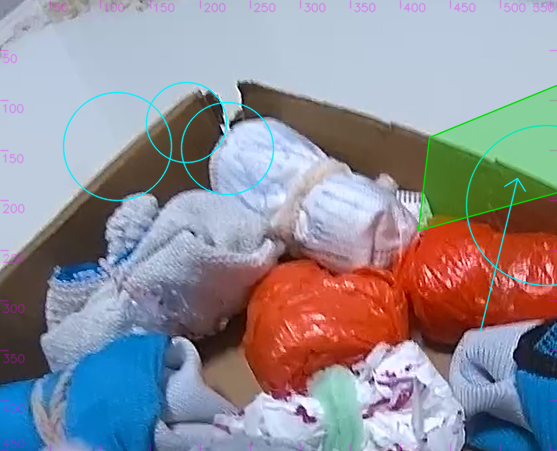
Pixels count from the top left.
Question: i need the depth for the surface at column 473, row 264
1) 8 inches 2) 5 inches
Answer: 1

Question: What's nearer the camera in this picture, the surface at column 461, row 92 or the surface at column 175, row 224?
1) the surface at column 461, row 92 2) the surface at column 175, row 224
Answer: 2

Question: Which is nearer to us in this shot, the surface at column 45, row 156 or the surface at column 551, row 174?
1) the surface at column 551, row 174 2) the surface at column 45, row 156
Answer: 1

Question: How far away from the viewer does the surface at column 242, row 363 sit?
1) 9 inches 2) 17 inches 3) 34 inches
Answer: 1

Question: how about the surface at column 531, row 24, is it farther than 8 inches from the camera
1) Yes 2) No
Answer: 1

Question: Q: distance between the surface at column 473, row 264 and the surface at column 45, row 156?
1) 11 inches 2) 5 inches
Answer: 1

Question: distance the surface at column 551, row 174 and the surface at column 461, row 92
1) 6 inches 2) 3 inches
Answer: 2

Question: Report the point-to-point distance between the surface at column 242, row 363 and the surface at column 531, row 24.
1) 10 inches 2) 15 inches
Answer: 1

